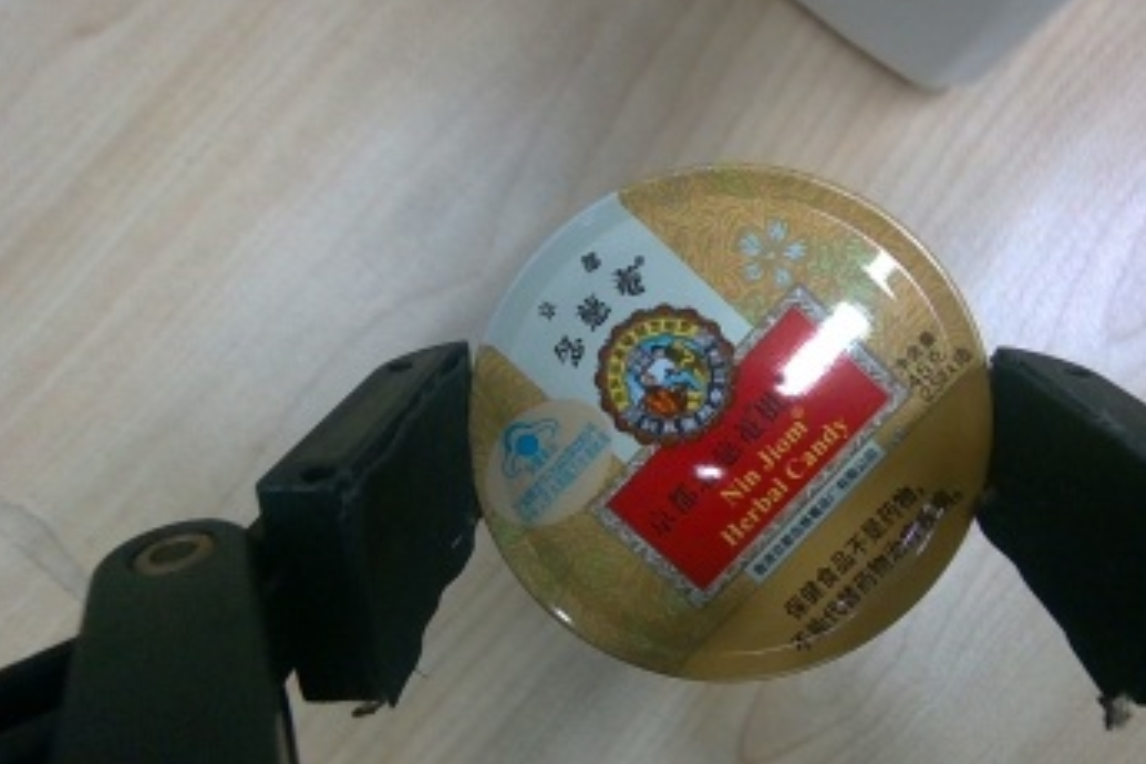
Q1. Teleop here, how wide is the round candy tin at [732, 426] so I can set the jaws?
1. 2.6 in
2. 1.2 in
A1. 1. 2.6 in

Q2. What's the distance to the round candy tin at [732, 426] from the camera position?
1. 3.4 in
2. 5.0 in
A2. 1. 3.4 in

